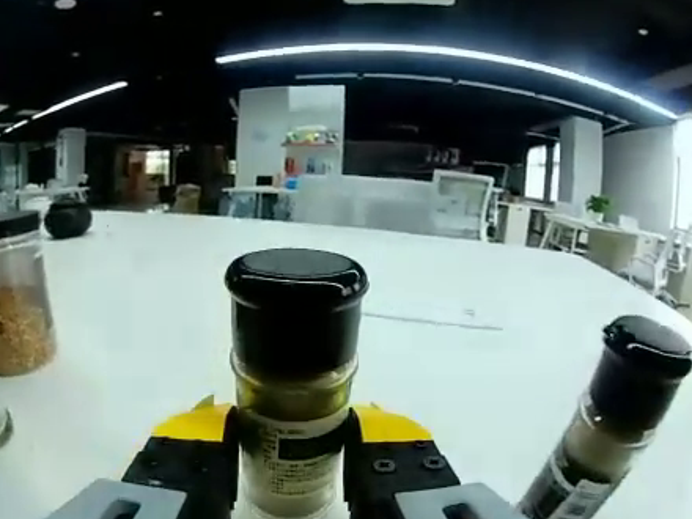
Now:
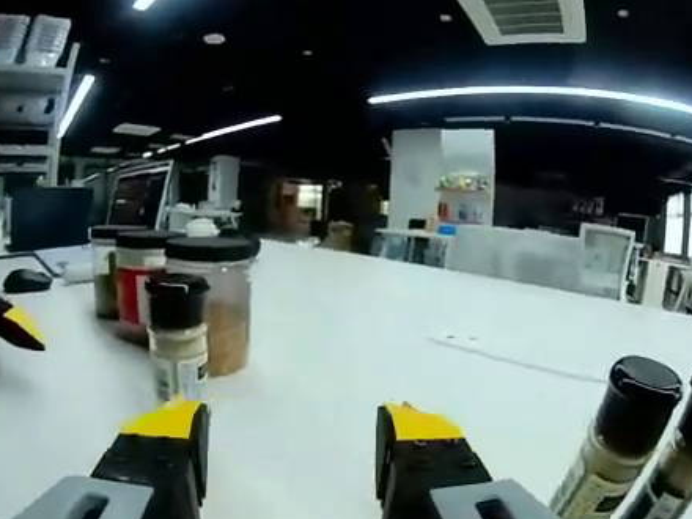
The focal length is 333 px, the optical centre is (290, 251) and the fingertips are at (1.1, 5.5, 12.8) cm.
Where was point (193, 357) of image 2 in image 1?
out of view
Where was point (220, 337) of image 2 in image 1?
[18, 328]
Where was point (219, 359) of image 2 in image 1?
[19, 354]
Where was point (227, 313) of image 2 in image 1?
[21, 299]
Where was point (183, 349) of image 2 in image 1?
out of view
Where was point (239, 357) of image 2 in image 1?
[44, 348]
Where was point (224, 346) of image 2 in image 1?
[22, 338]
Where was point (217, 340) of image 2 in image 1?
[15, 332]
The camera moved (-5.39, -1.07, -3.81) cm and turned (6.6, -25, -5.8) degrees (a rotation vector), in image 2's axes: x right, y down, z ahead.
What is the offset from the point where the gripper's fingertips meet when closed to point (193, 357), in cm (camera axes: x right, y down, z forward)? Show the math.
In image 1: out of view, so can't triangulate
Estimated depth ≈ 19.2 cm
Right of the camera ≈ -6.0 cm
Down from the camera ≈ 6.5 cm
Offset = (right, down, depth) − fingertips = (-6.0, 6.5, 19.2) − (1.1, 5.5, 12.8) = (-7.1, 1.0, 6.4) cm
If I closed now, would that point be between the fingertips? no
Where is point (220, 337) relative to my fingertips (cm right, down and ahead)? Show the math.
In image 1: (18, 328)
Lens distortion: too large to triangulate
Estimated depth ≈ 29.0 cm
Right of the camera ≈ -6.3 cm
Down from the camera ≈ 7.8 cm
Offset = (right, down, depth) − fingertips = (-6.3, 7.8, 29.0) − (1.1, 5.5, 12.8) = (-7.4, 2.3, 16.2) cm
If I closed now, would that point be between the fingertips? no
